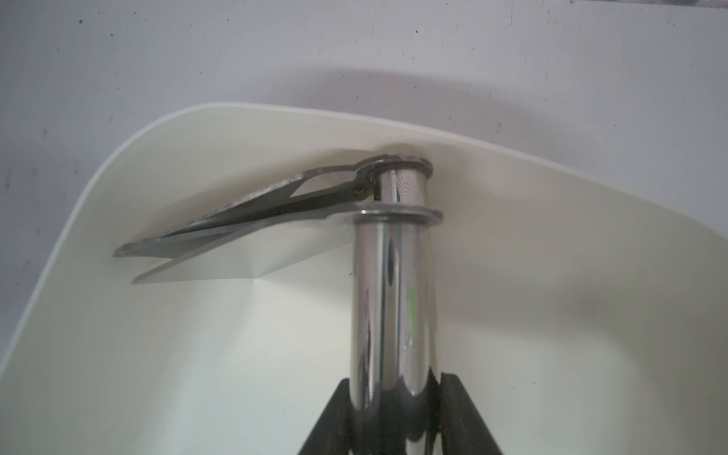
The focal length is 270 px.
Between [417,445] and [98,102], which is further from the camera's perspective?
[98,102]

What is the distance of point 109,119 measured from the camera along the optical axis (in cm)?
22.3

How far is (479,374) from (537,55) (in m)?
0.20

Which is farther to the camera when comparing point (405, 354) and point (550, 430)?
point (550, 430)

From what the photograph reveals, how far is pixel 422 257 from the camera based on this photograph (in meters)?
0.08

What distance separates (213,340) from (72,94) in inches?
9.14

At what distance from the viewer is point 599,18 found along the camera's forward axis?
19.4cm

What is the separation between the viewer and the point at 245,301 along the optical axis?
0.560ft

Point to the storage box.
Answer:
[265, 140]

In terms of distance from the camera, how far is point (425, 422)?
0.07 meters

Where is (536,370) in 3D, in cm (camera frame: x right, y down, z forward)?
(9.4, 7.3, 14.7)

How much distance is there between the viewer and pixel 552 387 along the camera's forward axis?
0.14 metres

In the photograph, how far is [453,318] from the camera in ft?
0.52

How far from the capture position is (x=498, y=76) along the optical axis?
194mm

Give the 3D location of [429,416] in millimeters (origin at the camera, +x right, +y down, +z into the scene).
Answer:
(17, 46, 70)

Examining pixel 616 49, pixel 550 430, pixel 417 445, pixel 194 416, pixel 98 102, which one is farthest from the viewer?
pixel 98 102

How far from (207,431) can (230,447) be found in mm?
16

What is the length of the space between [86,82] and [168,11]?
8.7cm
